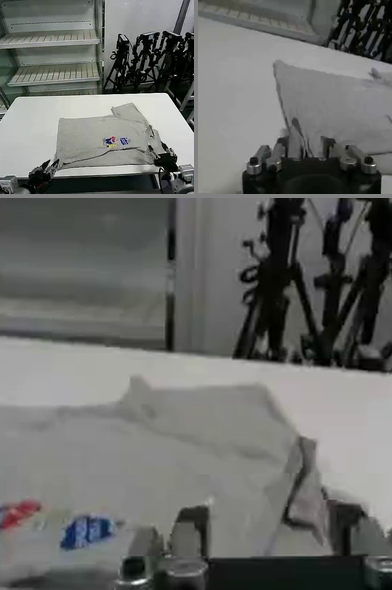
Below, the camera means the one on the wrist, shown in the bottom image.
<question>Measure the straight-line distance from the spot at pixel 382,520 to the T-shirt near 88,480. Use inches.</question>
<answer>9.8 inches.</answer>
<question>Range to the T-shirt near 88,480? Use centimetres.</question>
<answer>40.6 centimetres.</answer>
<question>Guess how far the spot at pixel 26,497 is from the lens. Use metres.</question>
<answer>0.381 metres.</answer>
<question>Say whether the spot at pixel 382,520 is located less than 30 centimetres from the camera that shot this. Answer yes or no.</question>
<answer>No.</answer>
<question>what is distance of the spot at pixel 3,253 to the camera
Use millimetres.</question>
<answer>1453 millimetres.</answer>
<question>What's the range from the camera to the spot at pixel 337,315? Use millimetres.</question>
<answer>1187 millimetres.</answer>
